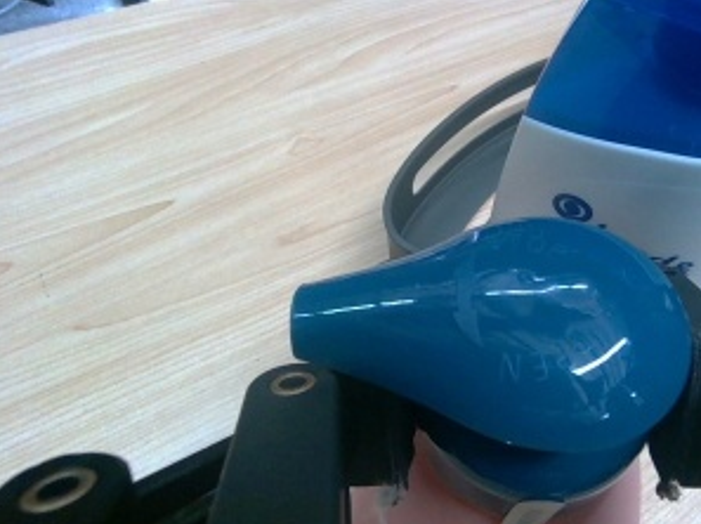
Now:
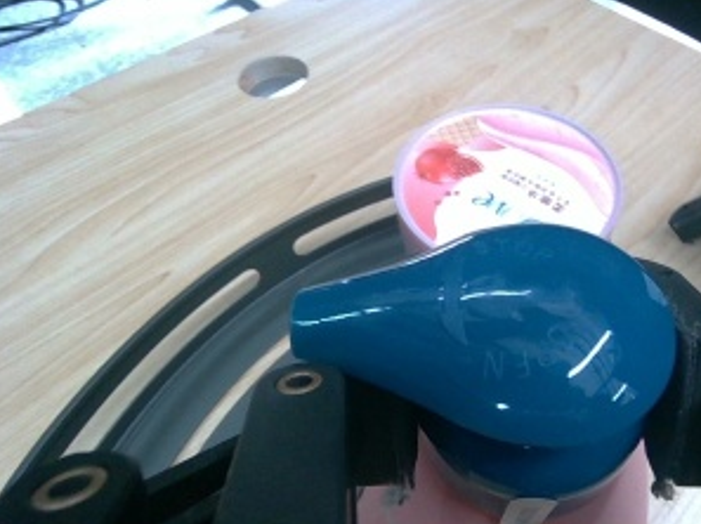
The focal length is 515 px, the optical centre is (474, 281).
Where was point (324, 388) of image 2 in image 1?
on the gripper
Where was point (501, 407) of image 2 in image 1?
moved
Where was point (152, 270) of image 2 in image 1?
[441, 82]
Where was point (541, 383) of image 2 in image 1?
moved
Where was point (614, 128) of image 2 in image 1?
out of view
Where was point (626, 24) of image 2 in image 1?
out of view
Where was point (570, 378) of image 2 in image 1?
moved
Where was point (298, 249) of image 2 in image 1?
hidden
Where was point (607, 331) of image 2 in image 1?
moved
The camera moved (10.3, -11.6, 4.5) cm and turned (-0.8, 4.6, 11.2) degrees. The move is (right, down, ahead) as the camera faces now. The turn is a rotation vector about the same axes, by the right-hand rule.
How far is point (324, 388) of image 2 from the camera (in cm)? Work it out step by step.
Same point in image 1: it moves with the camera, so can't triangulate
Depth ≈ 7.3 cm
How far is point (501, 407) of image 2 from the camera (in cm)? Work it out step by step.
Same point in image 1: it moved, so can't triangulate
Depth ≈ 7.2 cm
